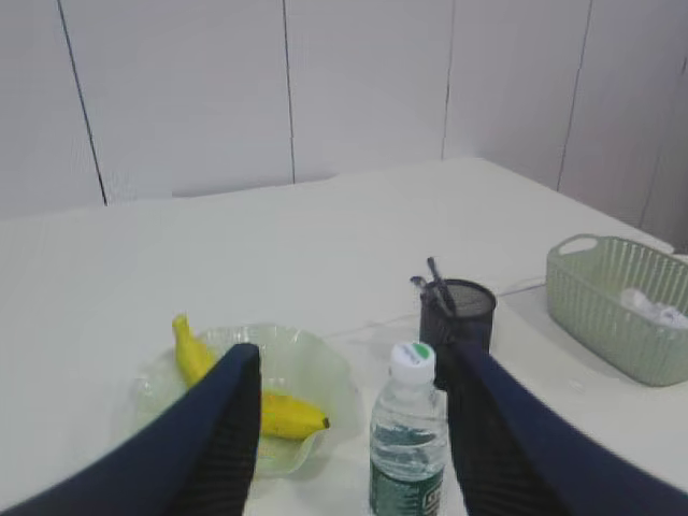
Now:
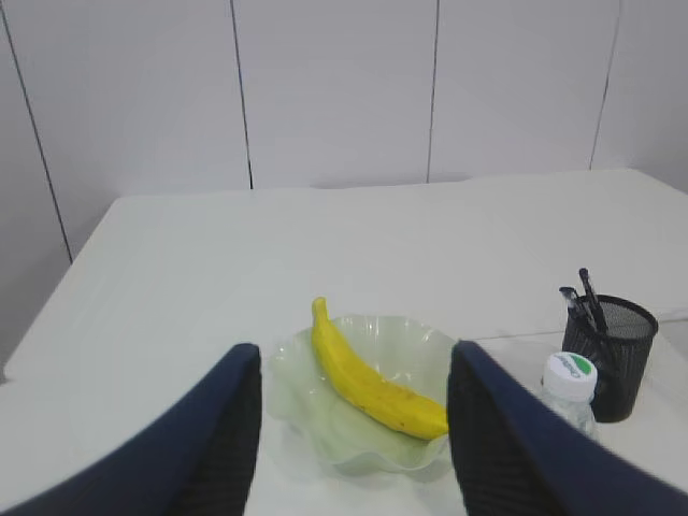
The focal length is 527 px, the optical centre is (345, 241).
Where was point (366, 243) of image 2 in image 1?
[234, 250]
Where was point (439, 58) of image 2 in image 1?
[290, 60]
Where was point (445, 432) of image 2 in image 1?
[317, 429]
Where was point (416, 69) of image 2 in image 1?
[269, 71]
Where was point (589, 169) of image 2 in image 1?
[440, 159]
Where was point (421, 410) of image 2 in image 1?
[293, 411]
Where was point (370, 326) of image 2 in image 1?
[238, 335]
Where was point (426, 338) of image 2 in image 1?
[294, 339]
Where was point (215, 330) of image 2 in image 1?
[71, 363]
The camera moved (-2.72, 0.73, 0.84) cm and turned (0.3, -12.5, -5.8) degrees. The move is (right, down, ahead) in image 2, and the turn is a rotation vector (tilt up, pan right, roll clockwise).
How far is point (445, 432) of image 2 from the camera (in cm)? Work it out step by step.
Same point in image 1: (317, 429)
Lens distortion: small
Corrected for the turn = (317, 429) rotated by (-0.3, 12.5, 5.8) degrees = (413, 436)
Shift in x = 413 - 445 = -32 px
Pixels from centre = 413 - 345 = 68 px
Depth = (focal length · move right - pixels from centre · move ahead) / shift = (527 · (-2.72) - 68 · 0.84) / (-32) = (-1433.44 - 57.12) / (-32) = -1490.56 / (-32) = 46.6 cm
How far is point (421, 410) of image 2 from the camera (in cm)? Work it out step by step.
Same point in image 1: (293, 411)
Lens distortion: small
Corrected for the turn = (293, 411) rotated by (-0.3, 12.5, 5.8) degrees = (391, 414)
Shift in x = 391 - 421 = -30 px
Pixels from centre = 391 - 345 = 46 px
Depth = (focal length · move right - pixels from centre · move ahead) / shift = (527 · (-2.72) - 46 · 0.84) / (-30) = (-1433.44 - 38.64) / (-30) = -1472.08 / (-30) = 49.1 cm
